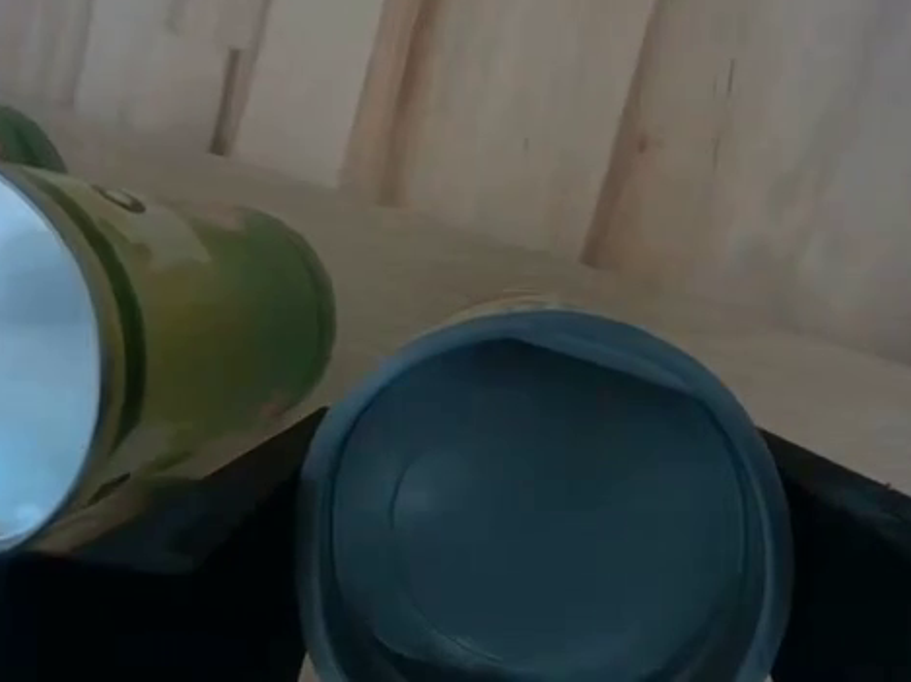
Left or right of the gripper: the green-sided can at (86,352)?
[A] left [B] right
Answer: A
